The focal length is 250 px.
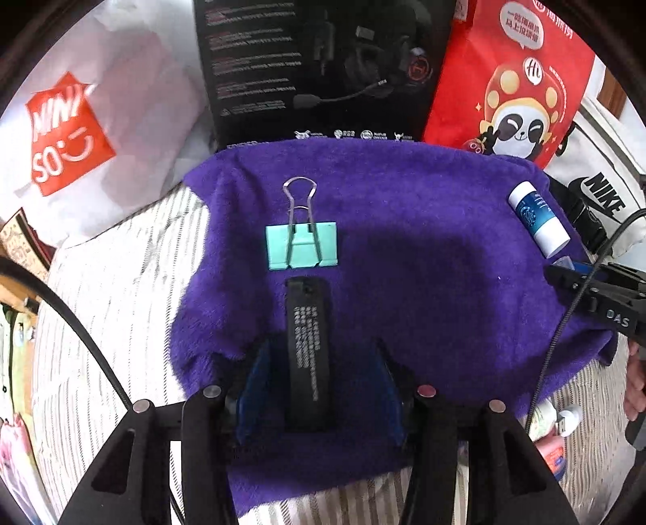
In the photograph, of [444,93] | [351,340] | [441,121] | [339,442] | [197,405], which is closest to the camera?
[197,405]

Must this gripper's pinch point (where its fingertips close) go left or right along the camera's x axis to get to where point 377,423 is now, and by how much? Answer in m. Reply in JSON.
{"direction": "right", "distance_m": 0.031}

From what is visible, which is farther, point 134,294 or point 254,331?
point 134,294

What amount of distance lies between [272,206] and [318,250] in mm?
54

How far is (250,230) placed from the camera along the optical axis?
0.147 meters

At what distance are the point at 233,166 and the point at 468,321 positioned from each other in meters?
0.191

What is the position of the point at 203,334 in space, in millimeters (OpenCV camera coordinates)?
(-48, 23, 94)

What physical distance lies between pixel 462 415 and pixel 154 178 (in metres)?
0.253

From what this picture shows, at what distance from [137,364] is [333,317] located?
132 millimetres

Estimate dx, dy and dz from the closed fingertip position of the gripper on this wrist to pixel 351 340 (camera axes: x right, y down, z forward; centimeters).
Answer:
(1.8, -0.2, 0.1)

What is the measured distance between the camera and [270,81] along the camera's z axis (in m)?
0.150

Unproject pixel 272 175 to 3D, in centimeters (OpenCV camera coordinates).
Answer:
(-3.4, -7.8, 17.1)

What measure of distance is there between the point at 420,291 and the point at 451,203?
0.100 metres

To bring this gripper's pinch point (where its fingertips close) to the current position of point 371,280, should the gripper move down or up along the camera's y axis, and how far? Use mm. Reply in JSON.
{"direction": "up", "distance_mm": 34}

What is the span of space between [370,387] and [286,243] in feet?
0.308

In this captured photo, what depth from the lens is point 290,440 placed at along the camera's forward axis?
105 millimetres

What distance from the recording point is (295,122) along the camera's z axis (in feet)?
0.619

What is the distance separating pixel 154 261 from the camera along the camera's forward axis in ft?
0.523

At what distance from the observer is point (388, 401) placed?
0.269 feet

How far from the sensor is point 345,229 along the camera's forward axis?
168 mm

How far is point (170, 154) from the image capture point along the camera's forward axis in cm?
16.5

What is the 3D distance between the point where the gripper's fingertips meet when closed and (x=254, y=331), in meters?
0.035

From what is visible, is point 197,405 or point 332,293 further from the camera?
point 332,293

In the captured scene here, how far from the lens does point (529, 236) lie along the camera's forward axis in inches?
7.03

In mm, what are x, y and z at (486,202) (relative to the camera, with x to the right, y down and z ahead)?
(165, -76, 194)

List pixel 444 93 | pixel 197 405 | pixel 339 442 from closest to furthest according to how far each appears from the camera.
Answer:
pixel 197 405, pixel 339 442, pixel 444 93

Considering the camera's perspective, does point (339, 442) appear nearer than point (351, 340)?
Yes
